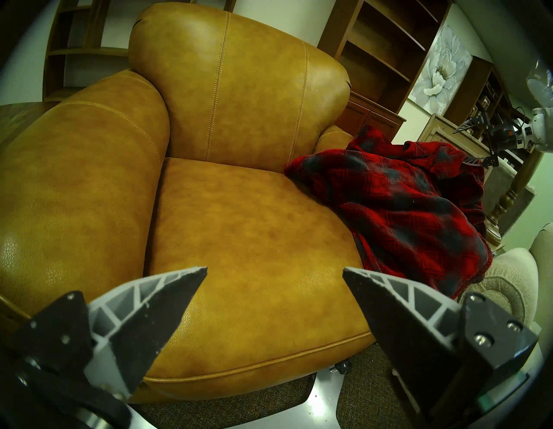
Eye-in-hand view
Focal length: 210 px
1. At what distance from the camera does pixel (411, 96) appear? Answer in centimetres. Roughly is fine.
210
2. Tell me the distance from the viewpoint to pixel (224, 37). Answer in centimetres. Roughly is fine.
54
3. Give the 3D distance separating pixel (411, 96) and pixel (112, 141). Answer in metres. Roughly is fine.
2.82
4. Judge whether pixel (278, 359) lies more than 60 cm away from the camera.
no
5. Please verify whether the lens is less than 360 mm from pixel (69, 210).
yes
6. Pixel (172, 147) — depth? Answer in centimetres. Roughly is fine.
61
